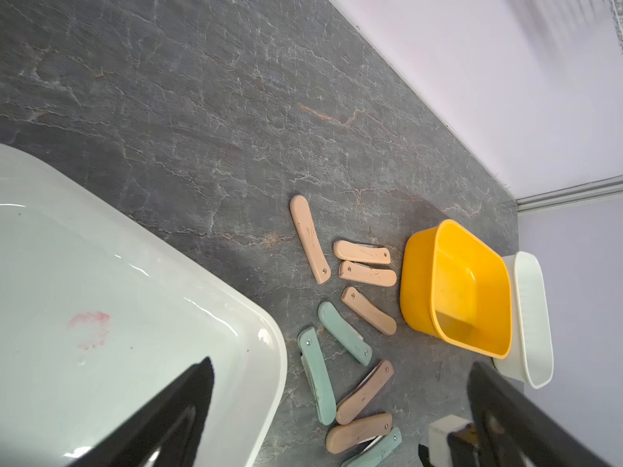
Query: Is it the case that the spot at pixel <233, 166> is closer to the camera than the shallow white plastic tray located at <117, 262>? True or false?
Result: false
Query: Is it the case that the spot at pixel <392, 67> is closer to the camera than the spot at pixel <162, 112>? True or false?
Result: false
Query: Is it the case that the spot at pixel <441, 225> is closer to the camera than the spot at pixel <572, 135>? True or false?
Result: true
